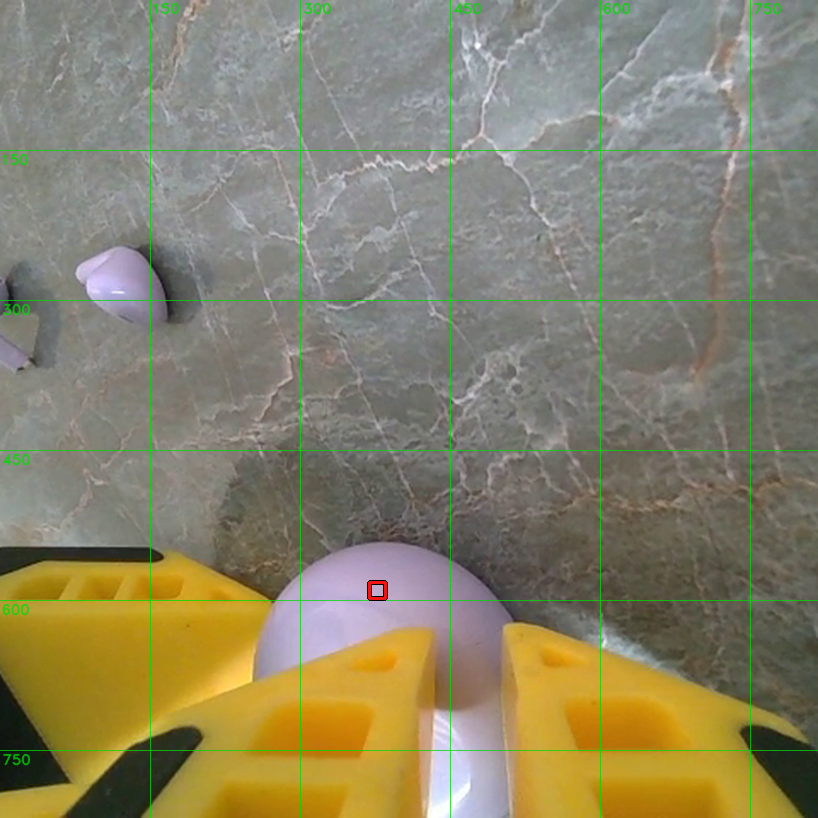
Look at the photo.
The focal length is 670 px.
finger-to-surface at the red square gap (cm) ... 1.8
